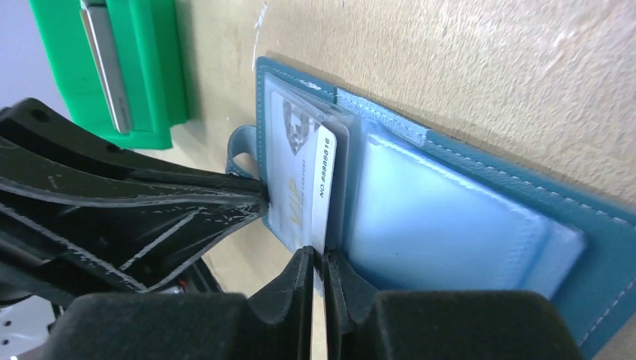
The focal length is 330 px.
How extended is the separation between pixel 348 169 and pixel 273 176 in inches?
2.34

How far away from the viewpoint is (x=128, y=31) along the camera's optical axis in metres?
0.214

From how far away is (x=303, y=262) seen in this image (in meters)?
0.121

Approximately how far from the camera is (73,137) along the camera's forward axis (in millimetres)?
153

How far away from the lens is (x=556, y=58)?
0.227ft

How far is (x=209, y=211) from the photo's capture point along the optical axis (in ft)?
0.560

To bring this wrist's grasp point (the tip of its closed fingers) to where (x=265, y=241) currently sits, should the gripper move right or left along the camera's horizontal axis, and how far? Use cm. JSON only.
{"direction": "left", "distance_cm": 3.8}

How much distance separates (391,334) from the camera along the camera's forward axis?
0.037 meters

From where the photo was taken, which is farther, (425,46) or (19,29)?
(19,29)

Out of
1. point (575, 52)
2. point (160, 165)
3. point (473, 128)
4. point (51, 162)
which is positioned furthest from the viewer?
point (160, 165)

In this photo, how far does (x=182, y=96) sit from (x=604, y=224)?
0.908ft

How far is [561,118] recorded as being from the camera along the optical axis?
0.071 metres

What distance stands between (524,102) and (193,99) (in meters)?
0.244

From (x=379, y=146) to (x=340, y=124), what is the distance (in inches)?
0.70

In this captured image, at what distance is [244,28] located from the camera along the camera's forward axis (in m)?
0.168

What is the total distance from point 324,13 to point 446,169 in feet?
0.243

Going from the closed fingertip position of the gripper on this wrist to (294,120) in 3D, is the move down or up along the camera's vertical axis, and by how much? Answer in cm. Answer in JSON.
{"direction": "up", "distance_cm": 5.3}

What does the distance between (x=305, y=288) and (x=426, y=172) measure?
0.177 feet

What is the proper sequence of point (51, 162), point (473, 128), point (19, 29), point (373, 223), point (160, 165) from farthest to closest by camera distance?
point (19, 29), point (160, 165), point (51, 162), point (373, 223), point (473, 128)

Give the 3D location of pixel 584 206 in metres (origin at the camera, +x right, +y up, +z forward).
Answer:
(0.056, -0.005, 0.069)

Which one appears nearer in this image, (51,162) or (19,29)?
(51,162)

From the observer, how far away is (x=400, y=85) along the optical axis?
0.102m

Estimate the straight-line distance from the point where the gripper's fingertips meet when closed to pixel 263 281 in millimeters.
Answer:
120

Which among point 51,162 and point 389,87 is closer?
point 389,87

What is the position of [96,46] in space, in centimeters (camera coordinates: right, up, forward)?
(-15.3, 9.3, 21.6)

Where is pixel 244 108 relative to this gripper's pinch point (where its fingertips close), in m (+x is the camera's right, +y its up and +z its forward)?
(-0.045, 0.071, 0.043)

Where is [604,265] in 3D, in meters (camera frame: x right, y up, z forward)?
(0.060, -0.017, 0.069)
